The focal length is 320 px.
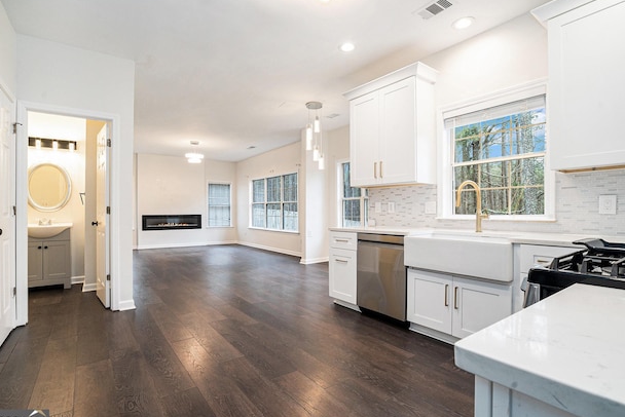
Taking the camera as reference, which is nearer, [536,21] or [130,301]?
[536,21]

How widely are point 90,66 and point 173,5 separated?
1.38m

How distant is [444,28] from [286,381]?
3176mm

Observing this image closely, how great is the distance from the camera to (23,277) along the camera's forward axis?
3.03 meters

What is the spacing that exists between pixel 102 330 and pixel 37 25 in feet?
9.15

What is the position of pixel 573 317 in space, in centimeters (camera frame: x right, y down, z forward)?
(51, 21, 62)

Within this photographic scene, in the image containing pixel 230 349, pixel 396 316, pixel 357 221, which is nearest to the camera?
pixel 230 349

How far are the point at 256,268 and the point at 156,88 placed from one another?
10.9 ft

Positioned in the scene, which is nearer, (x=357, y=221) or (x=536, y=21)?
(x=536, y=21)

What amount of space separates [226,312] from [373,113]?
2.66m

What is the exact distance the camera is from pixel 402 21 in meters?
2.85

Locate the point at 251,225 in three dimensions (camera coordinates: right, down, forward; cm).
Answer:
(-189, 52, 991)

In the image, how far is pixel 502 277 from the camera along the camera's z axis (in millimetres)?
2196

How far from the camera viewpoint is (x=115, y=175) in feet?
11.2

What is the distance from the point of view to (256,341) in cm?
263

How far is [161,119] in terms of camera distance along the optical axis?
580 centimetres

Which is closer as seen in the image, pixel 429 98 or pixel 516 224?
pixel 516 224

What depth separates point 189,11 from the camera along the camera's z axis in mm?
2702

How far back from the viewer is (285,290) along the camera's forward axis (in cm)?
432

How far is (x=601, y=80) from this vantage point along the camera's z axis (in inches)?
80.8

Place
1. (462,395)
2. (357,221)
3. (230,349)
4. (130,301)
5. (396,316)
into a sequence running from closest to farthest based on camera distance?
(462,395) < (230,349) < (396,316) < (130,301) < (357,221)

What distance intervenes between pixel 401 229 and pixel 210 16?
2.58 metres

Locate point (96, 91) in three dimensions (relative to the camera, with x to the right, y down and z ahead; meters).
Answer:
(-2.25, -1.21, 3.36)
